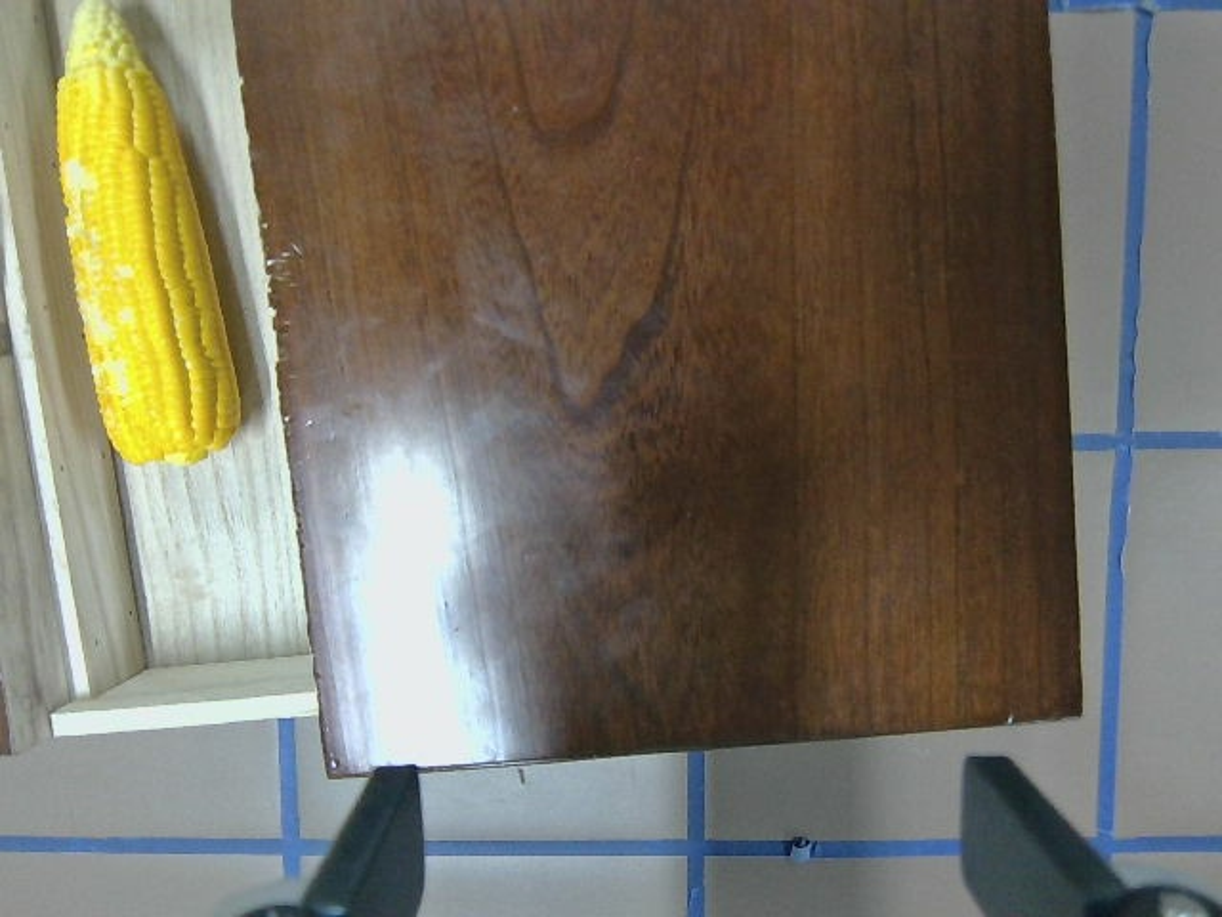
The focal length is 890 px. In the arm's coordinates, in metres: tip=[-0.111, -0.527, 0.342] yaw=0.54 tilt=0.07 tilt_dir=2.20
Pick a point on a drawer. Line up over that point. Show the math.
Drawer: pixel (155, 606)
Spot straight below the gripper: (662, 636)
Error right in the picture ≈ -0.217 m
Error up in the picture ≈ -0.011 m (measured in the arm's xy plane; from this camera angle, the point appears above the landing spot)
Picture right, in the arm's axes = (cos(yaw), sin(yaw)) = (cos(0.54), sin(0.54)) = (0.858, 0.514)
Picture up, in the arm's axes = (-sin(yaw), cos(yaw)) = (-0.514, 0.858)
Move = error right × picture right + error up × picture up = -0.217 × (0.858, 0.514) + (-0.011) × (-0.514, 0.858) = (-0.181, -0.121) m
Goal = tip + move = (-0.111, -0.527) + (-0.181, -0.121) = (-0.292, -0.648) m
Distance to move = √((-0.181)² + (-0.121)²) = 0.218 m
Lined up before moving (within 0.02 m)? 0.218 ≥ 0.02, so no
